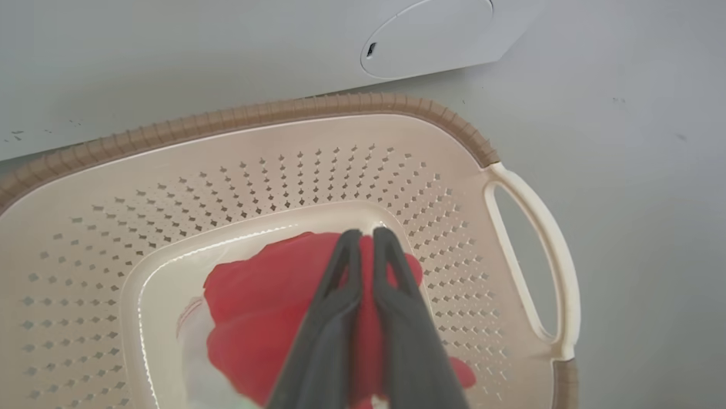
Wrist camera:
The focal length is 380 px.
1. Estimate the distance from the camera to the spot at [145, 277].
[1] 309 millimeters
[2] 1175 millimeters
[3] 2291 millimeters
[4] 603 millimeters
1
2. Compare the spot at [5, 150] with the spot at [704, 130]: which one is closer to the camera?
[1] the spot at [5, 150]
[2] the spot at [704, 130]
1
3. does the camera sit more than 430 millimeters from the spot at [451, 265]
[1] Yes
[2] No
2
